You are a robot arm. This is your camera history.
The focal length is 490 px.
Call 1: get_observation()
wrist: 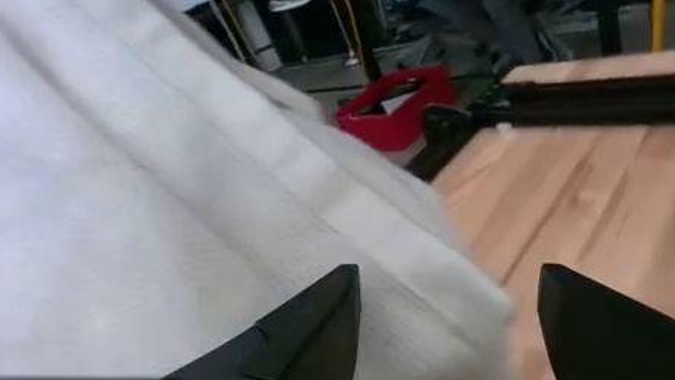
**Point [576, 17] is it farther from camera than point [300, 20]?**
no

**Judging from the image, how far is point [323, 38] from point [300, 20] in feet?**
about 1.0 feet

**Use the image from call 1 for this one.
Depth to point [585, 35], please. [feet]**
about 8.5 feet

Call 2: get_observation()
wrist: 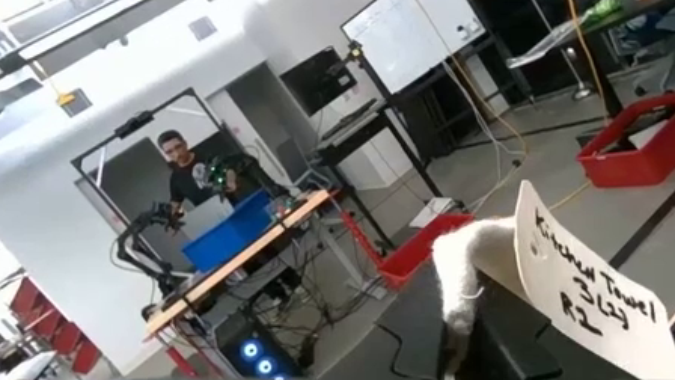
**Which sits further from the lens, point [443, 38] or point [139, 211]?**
point [443, 38]

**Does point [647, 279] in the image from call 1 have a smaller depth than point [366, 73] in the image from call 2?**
yes

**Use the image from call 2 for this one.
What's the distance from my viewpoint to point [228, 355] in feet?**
about 8.5 feet

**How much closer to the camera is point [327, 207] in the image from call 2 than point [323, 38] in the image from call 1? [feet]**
5.2 feet

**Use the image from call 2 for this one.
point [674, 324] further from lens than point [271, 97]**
no

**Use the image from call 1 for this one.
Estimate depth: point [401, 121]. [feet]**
about 8.4 feet

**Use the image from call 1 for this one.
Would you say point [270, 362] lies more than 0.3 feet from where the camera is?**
no

